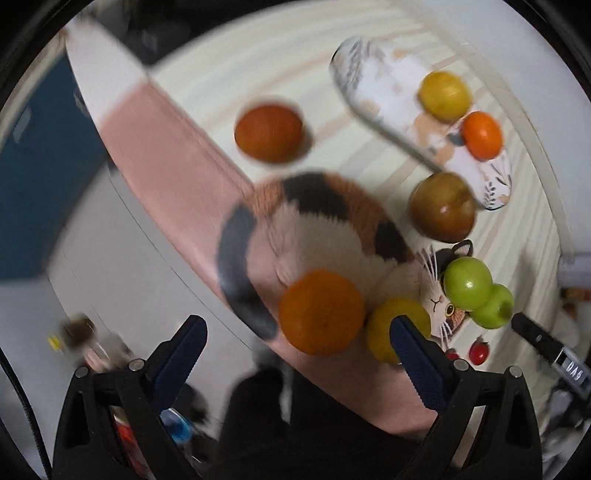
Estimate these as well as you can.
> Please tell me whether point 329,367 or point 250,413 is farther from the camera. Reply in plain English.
That's point 250,413.
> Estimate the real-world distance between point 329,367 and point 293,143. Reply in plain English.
The distance is about 189mm.
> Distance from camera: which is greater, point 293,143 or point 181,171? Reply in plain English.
I think point 181,171.
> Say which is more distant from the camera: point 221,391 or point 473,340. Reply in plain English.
I'd go with point 221,391.
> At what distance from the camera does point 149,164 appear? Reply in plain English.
About 172mm from the camera.
